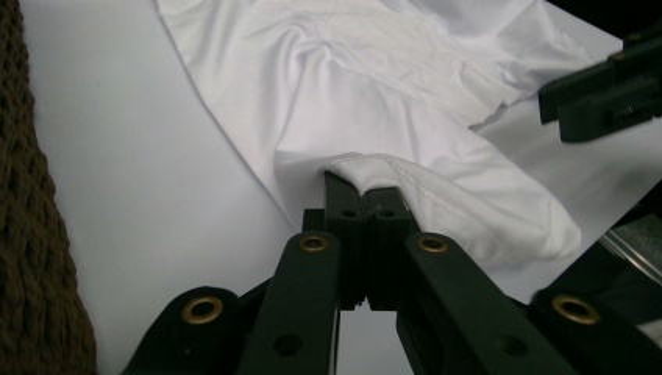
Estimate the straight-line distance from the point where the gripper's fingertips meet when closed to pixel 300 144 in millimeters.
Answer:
123

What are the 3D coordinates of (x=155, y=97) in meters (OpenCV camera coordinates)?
(-0.122, -0.063, 0.235)

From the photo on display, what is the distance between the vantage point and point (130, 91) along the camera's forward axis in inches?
9.26

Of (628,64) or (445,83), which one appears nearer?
(628,64)

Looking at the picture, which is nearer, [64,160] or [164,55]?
[64,160]

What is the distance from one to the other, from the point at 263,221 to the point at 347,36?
216 mm

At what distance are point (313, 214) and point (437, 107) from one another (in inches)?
8.27

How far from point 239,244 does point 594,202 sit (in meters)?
0.246

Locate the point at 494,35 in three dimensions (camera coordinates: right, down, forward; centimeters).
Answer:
(16.9, -15.7, 34.7)

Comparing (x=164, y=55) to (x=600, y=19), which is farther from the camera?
(x=600, y=19)

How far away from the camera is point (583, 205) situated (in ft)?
0.778

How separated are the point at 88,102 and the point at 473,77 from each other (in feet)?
0.999

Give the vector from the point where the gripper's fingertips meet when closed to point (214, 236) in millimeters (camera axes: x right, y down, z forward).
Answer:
(-71, 19, 66)

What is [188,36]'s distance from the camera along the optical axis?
0.283 meters

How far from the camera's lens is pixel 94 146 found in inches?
7.98

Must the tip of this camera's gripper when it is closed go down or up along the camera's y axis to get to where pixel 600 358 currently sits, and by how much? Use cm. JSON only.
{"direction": "down", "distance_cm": 1.7}

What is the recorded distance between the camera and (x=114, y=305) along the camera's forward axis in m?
0.152

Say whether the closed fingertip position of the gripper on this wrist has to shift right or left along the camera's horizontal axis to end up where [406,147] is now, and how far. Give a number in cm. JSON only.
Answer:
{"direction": "right", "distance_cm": 4.2}

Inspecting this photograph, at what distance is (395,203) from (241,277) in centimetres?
10.8

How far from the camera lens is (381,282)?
0.276 feet

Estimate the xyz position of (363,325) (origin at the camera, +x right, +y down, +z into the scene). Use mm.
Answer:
(16, 67, 164)

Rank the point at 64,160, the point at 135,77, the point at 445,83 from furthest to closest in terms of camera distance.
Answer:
the point at 445,83
the point at 135,77
the point at 64,160

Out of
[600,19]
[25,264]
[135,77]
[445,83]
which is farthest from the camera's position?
[600,19]

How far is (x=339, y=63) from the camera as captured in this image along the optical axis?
0.960ft

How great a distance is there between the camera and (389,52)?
12.47 inches

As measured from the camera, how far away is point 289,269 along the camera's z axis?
67mm

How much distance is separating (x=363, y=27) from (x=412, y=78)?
88 millimetres
